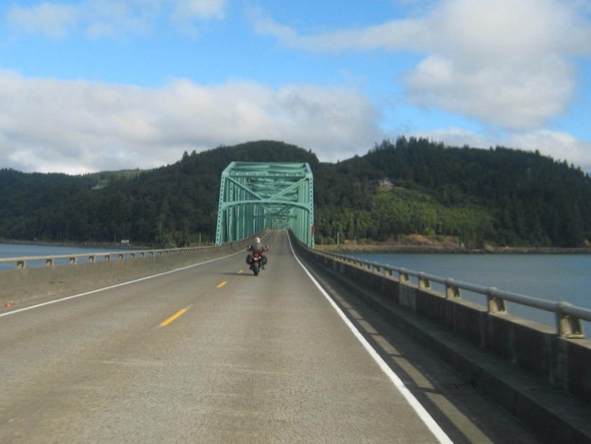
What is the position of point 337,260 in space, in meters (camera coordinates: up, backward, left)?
(-1.85, -37.28, -2.03)

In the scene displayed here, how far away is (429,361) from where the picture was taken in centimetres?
1111

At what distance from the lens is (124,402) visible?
7637mm

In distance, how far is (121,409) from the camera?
7.33m

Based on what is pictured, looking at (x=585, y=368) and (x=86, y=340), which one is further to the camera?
(x=86, y=340)

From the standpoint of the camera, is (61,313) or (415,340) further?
(61,313)

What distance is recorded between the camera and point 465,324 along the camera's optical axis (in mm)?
11647

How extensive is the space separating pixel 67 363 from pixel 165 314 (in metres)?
6.75

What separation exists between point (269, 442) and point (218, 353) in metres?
4.95

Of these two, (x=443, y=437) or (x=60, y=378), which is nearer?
(x=443, y=437)

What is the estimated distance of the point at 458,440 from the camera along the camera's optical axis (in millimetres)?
6612

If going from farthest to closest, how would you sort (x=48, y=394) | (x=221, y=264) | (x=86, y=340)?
1. (x=221, y=264)
2. (x=86, y=340)
3. (x=48, y=394)

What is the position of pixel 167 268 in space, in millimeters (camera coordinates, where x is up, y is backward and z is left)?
(-2512, -41362, 6927)

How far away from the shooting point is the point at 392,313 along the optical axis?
54.4 ft

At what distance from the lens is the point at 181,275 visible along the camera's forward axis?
3472cm

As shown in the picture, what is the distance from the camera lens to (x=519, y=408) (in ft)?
24.6

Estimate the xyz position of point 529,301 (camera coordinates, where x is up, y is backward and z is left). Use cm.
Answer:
(-89, -885, -263)

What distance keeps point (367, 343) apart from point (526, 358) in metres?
4.53

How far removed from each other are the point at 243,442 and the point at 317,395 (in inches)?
85.8

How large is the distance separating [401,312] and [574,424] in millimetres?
10336

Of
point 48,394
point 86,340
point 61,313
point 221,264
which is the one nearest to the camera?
point 48,394

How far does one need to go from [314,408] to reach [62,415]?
2438 millimetres

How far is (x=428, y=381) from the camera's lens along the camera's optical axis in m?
9.45
